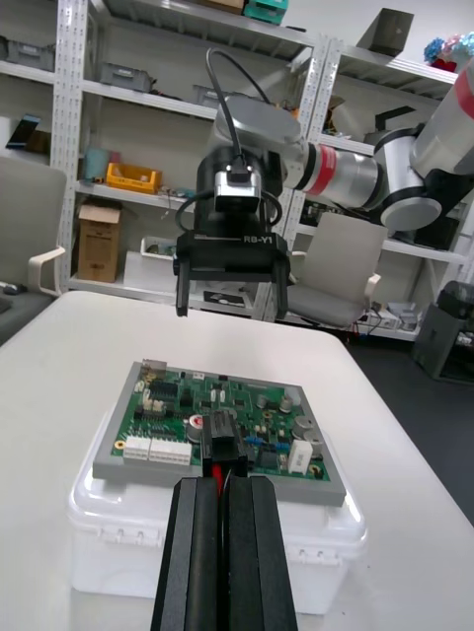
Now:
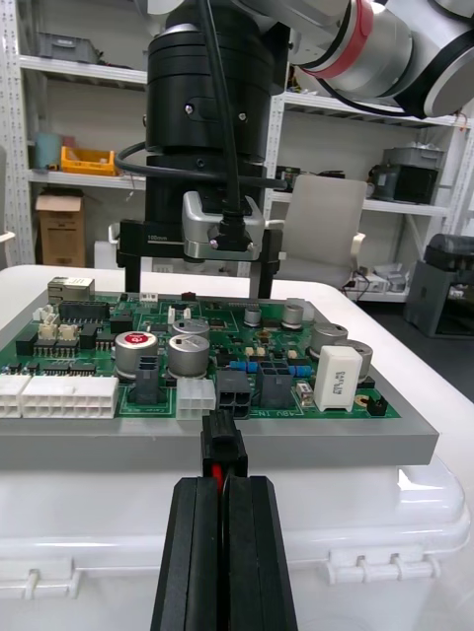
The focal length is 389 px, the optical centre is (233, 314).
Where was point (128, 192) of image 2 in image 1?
[164, 211]
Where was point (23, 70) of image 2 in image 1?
[84, 93]
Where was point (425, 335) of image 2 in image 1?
[429, 376]
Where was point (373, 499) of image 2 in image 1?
[312, 521]
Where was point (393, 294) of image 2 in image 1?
[403, 332]
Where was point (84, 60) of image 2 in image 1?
[139, 89]
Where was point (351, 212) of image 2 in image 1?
[369, 254]
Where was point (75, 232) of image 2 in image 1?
[110, 241]
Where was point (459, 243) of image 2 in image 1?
[472, 292]
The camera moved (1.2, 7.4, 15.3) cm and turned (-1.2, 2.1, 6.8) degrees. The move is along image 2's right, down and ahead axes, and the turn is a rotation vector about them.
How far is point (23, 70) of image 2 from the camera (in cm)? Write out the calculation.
Match in image 1: (84, 93)
Lens distortion: small
With the camera's turn undone = (84, 93) rotated by (1.2, -2.1, -6.8) degrees = (39, 99)
Parallax in y = 99 - 70 = 29 px
Pixels from centre = 99 - 314 = -215 px
Depth = (focal length × move down - pixels from centre × move ahead) / parallax = (389 × 7.4 - (-215) × 15.3) / 29 = (2878.6 - (-3289.5)) / 29 = 6168.1 / 29 = 212.7 cm
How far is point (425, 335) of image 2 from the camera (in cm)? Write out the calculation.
Match in image 1: (429, 376)
Lens distortion: small
With the camera's turn undone = (429, 376) rotated by (1.2, -2.1, -6.8) degrees = (416, 344)
Parallax in x = 416 - 425 = -9 px, too small to triangulate
Depth by eye ≈ 265.2 cm
